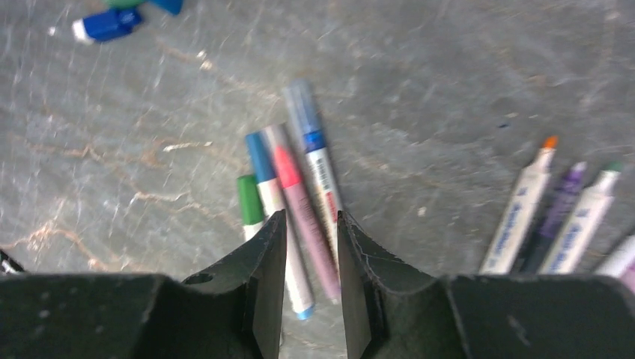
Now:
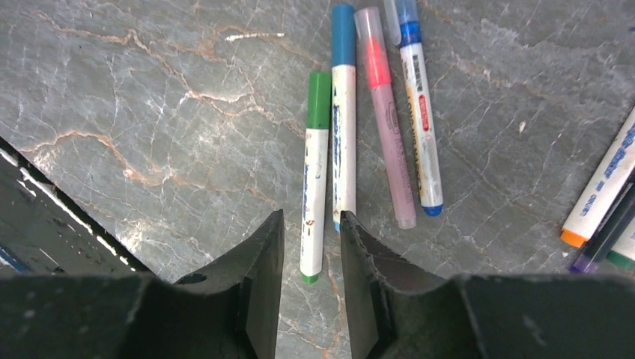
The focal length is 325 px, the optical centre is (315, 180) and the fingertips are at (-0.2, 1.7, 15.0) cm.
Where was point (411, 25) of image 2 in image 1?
[313, 134]
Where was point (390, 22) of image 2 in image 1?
[296, 132]
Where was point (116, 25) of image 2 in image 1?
[76, 141]
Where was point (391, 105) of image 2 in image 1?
[303, 201]
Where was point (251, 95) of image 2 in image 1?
[189, 194]
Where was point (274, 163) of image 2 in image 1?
[213, 250]
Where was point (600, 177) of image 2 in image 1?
[492, 255]
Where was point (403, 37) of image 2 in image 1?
[308, 144]
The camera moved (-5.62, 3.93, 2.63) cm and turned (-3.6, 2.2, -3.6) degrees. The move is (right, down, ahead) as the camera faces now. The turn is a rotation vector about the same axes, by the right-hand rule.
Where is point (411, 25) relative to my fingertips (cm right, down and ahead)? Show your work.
In image 1: (313, 134)
Lens distortion: small
Without the rotation = (313, 134) rotated by (3.6, -2.2, 3.6) degrees = (304, 112)
Shift in x = 304 - 411 = -107 px
Pixels from centre = 304 - 315 = -11 px
Depth = (focal length * move right - pixels from centre * move ahead) / shift = (325 * (-5.62) - (-11) * 2.63) / (-107) = (-1826.5 - (-28.93)) / (-107) = -1797.57 / (-107) = 16.8 cm
Right of the camera = (x - centre x) * depth / focal length = (411 - 315) * 16.8 / 325 = 5.0 cm
Down from the camera = (y - centre y) * depth / focal length = (25 - 180) * 16.8 / 325 = -8.0 cm
From the fingertips = (right, down, depth) - fingertips = (5.0, -8.0, 16.8) - (-0.2, 1.7, 15.0) = (5.2, -9.7, 1.8) cm
Would closing now pinch that exact spot? no
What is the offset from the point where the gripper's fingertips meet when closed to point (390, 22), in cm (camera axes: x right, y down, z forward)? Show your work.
In image 1: (296, 132)
Lens distortion: small
Without the rotation = (296, 132) rotated by (3.6, -2.2, 3.6) degrees = (287, 109)
Shift in x = 287 - 390 = -103 px
Pixels from centre = 287 - 315 = -28 px
Depth = (focal length * move right - pixels from centre * move ahead) / shift = (325 * (-5.62) - (-28) * 2.63) / (-103) = (-1826.5 - (-73.64)) / (-103) = -1752.86 / (-103) = 17.0 cm
Right of the camera = (x - centre x) * depth / focal length = (390 - 315) * 17.0 / 325 = 3.9 cm
Down from the camera = (y - centre y) * depth / focal length = (22 - 180) * 17.0 / 325 = -8.3 cm
From the fingertips = (right, down, depth) - fingertips = (3.9, -8.3, 17.0) - (-0.2, 1.7, 15.0) = (4.1, -10.0, 2.0) cm
Would closing now pinch that exact spot? no
